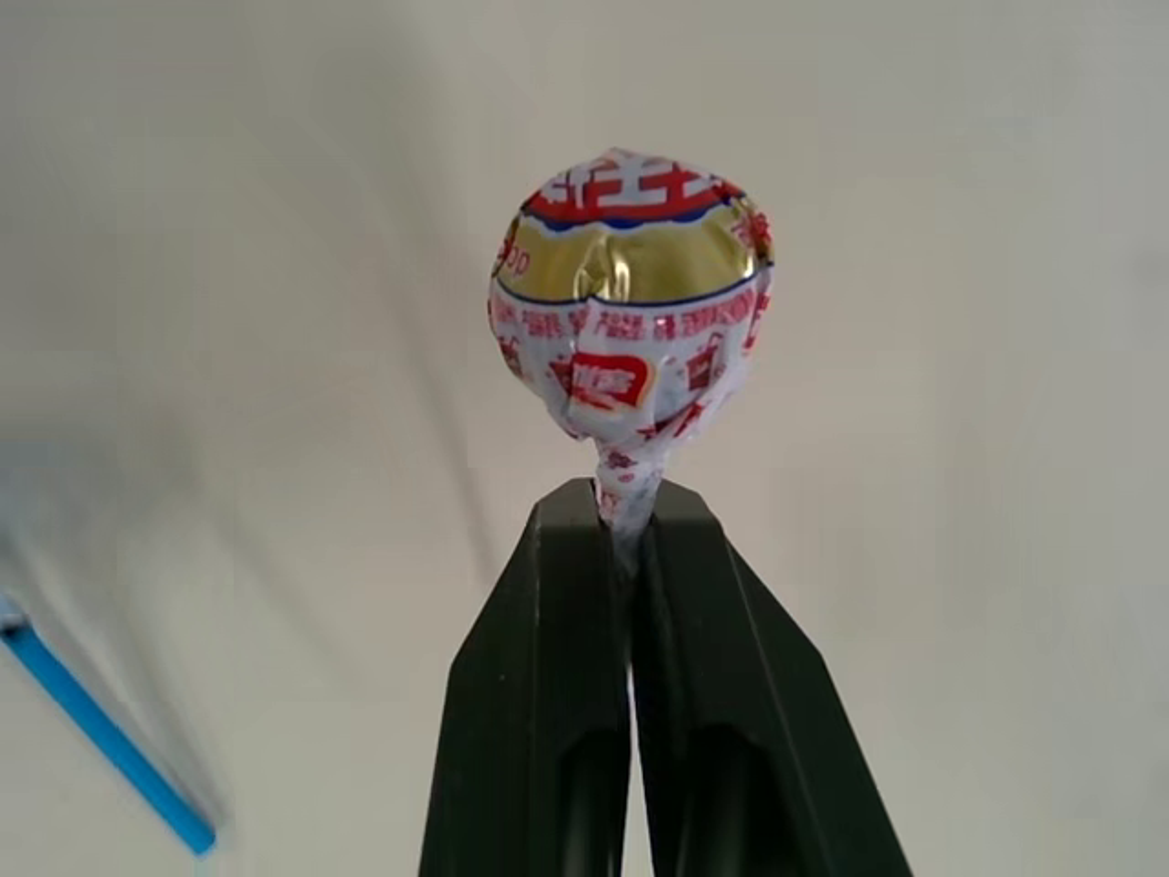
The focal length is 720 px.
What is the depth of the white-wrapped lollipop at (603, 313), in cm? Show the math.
True span ≈ 2.9 cm
Endpoints: (502, 245), (726, 397)
Span in pixels = √((726 - 502)² + (397 - 245)²) = 271 px
Depth = focal length × true span / span in pixels = 720 × 2.9 / 271 = 7.7 cm
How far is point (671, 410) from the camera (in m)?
0.07
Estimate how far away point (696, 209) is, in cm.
7.5
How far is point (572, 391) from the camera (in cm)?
7.4
